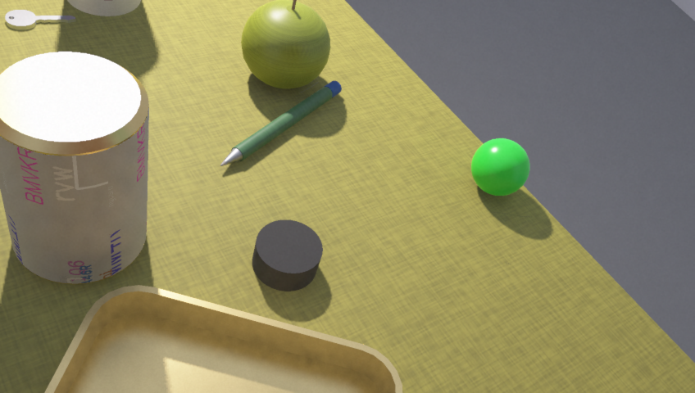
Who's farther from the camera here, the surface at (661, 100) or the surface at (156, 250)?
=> surface at (661, 100)
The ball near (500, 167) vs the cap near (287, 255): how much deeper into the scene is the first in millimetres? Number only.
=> 77
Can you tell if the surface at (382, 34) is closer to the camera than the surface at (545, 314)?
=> No.
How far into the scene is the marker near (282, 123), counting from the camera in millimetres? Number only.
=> 490
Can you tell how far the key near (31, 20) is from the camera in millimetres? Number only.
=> 514
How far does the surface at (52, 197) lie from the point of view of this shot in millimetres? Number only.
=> 317
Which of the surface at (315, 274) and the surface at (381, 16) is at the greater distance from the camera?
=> surface at (381, 16)
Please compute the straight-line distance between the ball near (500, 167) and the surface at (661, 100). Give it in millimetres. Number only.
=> 2267
